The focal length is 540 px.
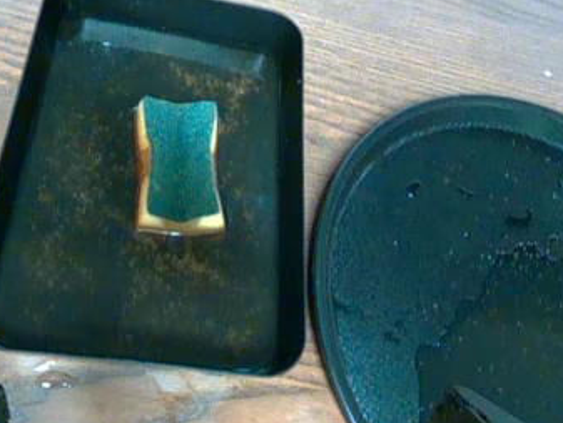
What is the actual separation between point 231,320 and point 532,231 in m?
0.254

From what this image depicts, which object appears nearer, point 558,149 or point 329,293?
point 329,293

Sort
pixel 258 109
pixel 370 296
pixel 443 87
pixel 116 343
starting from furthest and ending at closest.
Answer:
pixel 443 87, pixel 258 109, pixel 370 296, pixel 116 343

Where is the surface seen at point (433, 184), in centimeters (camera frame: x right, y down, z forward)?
(11.5, -2.0, 43.2)

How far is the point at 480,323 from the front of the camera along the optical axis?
39.2 cm

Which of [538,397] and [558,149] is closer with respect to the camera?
[538,397]

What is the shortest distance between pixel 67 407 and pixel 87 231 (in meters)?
0.106

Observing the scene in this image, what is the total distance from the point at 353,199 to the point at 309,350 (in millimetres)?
116

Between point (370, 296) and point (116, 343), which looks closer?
point (116, 343)

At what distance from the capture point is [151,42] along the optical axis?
16.01 inches

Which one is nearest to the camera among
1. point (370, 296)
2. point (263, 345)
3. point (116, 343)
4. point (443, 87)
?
point (116, 343)

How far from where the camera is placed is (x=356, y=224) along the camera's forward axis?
0.394m

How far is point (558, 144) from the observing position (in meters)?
0.490

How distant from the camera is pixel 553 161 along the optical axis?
48.3cm

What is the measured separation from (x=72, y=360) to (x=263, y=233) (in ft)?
0.482

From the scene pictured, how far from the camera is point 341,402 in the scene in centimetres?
33.0

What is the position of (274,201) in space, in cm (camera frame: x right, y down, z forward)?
(-0.6, -0.7, 38.4)

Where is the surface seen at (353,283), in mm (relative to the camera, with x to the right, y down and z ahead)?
(47, 49, 373)

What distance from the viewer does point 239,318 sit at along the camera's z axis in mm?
340

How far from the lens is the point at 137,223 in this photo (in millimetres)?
332

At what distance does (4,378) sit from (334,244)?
0.224 m

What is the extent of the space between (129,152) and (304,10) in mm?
215

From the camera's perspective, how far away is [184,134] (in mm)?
348
